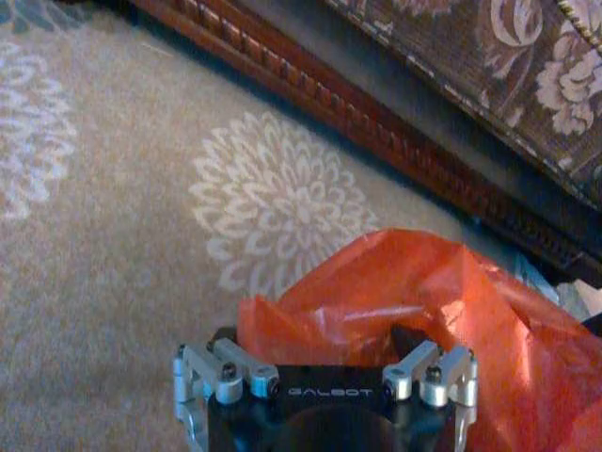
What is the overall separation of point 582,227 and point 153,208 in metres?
1.193

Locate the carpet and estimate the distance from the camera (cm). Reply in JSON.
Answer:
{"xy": [112, 217], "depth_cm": 42.7}

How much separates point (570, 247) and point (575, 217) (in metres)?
0.125

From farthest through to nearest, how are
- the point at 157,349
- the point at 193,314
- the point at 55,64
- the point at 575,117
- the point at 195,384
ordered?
the point at 575,117 → the point at 55,64 → the point at 193,314 → the point at 157,349 → the point at 195,384

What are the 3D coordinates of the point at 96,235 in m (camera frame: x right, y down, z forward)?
(-0.280, 0.007, 0.406)

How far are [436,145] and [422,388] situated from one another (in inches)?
27.83

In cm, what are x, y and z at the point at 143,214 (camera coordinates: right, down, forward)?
(-24.2, -1.7, 45.3)

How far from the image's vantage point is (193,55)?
2.193ft

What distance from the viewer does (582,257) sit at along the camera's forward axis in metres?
1.032

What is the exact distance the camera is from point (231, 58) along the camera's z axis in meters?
0.591

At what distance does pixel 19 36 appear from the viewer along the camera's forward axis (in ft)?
1.574

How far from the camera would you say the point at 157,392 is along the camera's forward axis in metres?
0.363

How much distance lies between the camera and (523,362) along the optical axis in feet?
0.593

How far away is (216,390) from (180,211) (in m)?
0.409

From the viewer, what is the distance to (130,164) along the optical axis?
0.478 meters

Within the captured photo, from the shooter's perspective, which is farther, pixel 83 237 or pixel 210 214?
pixel 210 214

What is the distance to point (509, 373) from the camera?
7.13 inches

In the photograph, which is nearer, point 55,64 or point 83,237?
point 83,237
